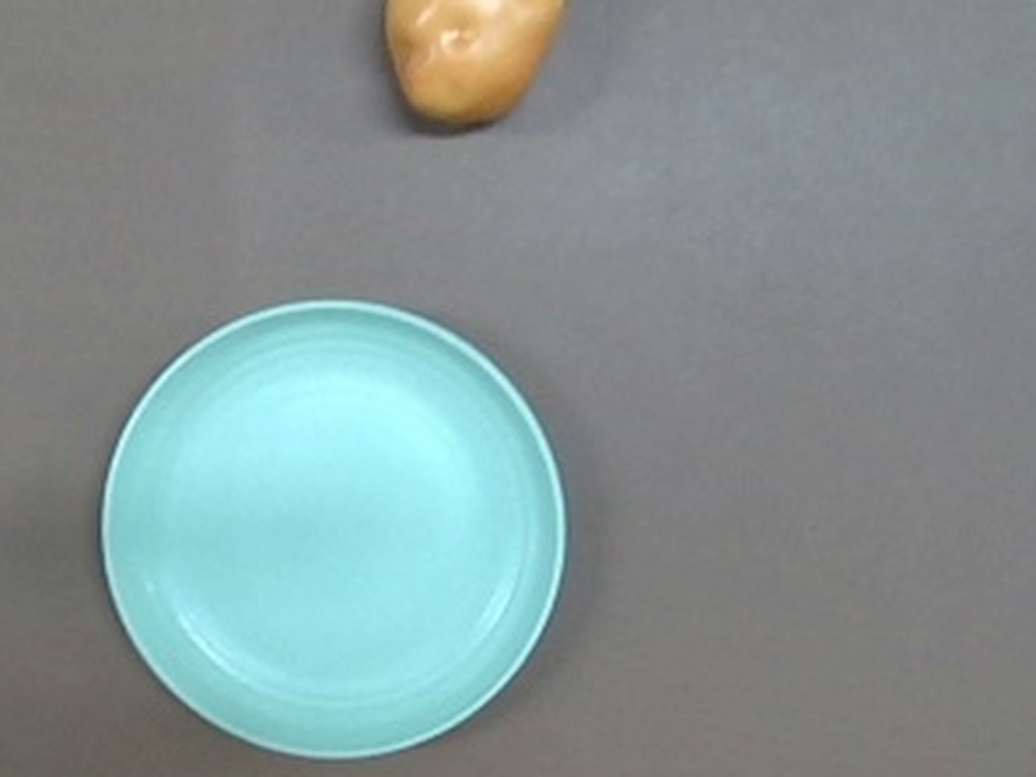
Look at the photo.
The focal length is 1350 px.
**Question:** A crop window starts centred on the image; to bring it closer to the green plate seen at (334, 495), should it slide left or right?
[A] right [B] left
**Answer:** B

**Question:** Viewed in portrait after a clockwise quarter-turn, does the green plate seen at (334, 495) lie toward the bottom or top?
[A] top [B] bottom
**Answer:** A

